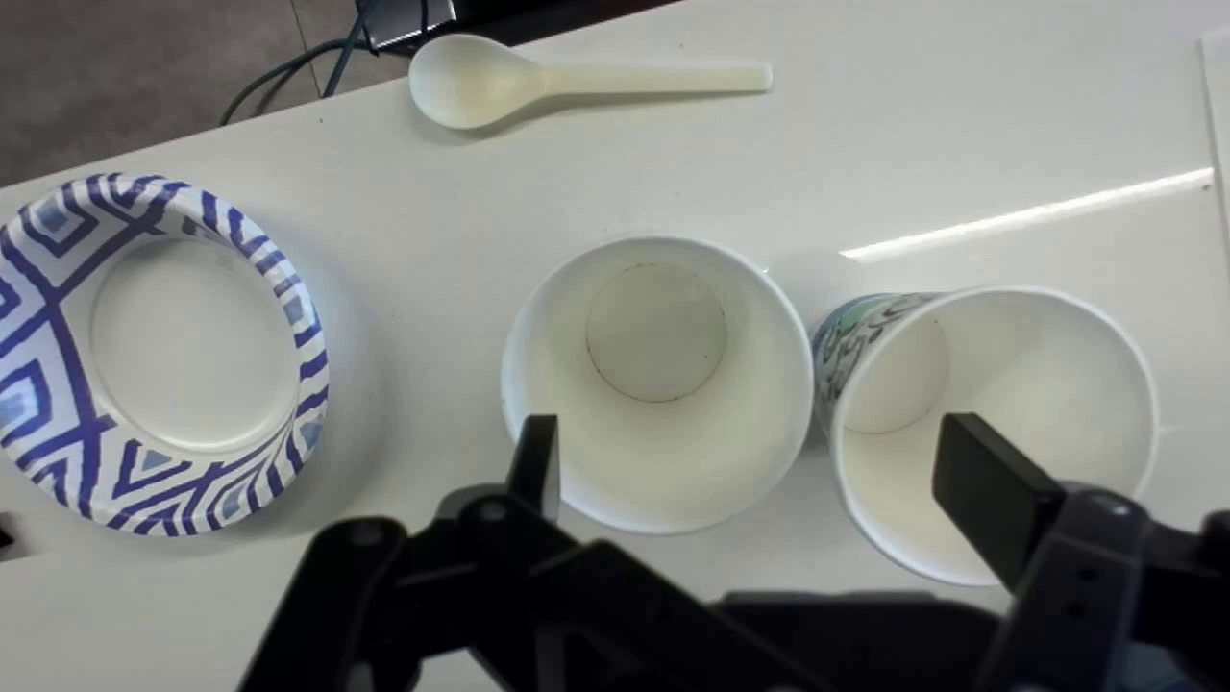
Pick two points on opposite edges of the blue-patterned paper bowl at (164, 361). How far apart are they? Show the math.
Real span ≈ 14.8 cm
Edge pixels: (164, 178), (164, 533)
Apparent span = 533 − 178 = 355 px
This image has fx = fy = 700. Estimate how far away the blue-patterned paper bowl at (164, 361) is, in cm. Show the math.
Depth = focal length × real span ÷ apparent span = 700 × 14.8 ÷ 355 = 29.2 cm
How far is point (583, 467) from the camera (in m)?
0.223
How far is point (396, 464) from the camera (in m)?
0.329
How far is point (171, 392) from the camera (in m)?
0.324
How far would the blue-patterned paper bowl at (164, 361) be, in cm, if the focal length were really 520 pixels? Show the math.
Depth = focal length × real span ÷ apparent span = 520 × 14.8 ÷ 355 = 21.7 cm
